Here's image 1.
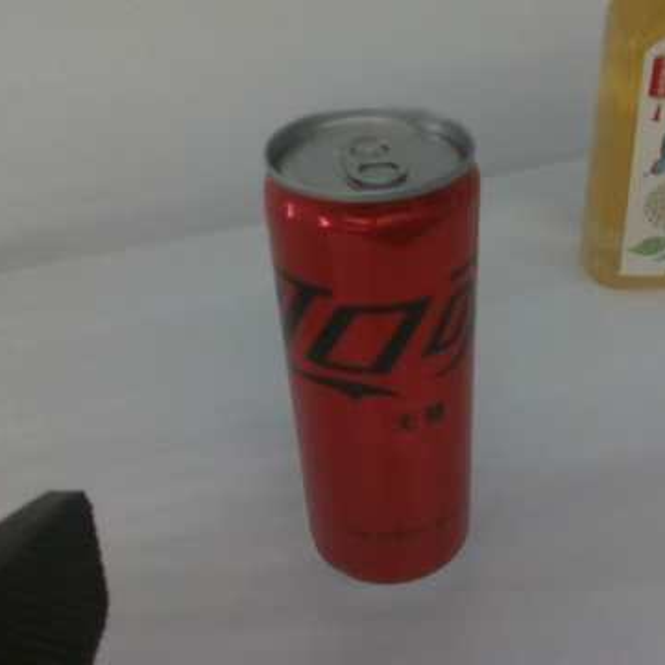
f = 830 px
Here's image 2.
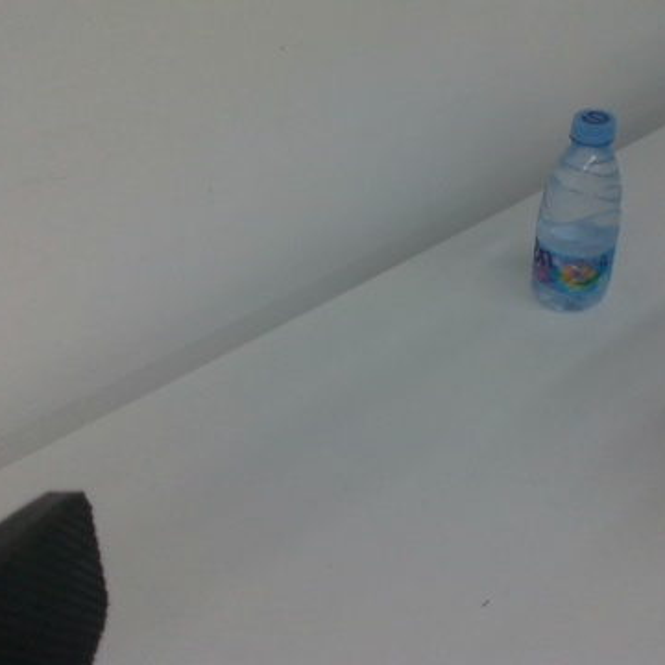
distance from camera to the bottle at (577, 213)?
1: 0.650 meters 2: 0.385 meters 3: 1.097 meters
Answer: 1
